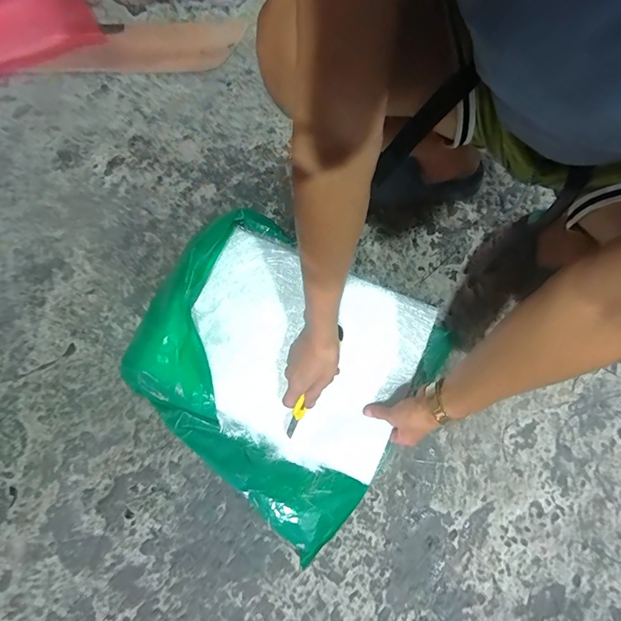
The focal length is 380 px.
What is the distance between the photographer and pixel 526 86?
0.884 ft

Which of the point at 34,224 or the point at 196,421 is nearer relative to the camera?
the point at 196,421

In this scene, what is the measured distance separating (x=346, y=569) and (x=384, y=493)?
0.112 m

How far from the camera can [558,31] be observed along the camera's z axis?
20.6 centimetres

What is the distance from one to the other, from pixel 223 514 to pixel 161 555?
101 millimetres

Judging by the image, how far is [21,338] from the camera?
61.8cm

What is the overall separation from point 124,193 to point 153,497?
522 mm

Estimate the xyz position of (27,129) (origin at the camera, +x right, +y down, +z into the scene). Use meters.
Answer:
(-0.548, -0.351, 0.734)

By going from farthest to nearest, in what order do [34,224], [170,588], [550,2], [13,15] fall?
[13,15]
[34,224]
[170,588]
[550,2]

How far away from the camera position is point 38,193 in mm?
694

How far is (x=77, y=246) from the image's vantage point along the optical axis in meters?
0.663

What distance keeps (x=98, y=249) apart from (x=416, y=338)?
557mm

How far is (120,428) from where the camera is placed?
57.7 cm

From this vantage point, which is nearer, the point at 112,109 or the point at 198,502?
the point at 198,502

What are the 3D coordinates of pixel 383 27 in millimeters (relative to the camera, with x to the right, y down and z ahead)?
(48, -184, 246)

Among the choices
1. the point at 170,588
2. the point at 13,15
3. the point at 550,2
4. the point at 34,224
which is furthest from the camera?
the point at 13,15

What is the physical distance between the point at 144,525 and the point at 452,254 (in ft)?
2.084

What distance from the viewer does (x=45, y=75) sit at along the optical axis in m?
0.759

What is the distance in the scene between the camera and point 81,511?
0.549m

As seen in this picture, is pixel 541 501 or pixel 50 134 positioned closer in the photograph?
pixel 541 501

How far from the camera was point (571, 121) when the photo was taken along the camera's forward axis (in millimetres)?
268

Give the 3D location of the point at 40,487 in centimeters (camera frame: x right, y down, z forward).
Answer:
(-39.9, 26.2, 55.9)

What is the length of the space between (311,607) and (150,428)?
13.29 inches
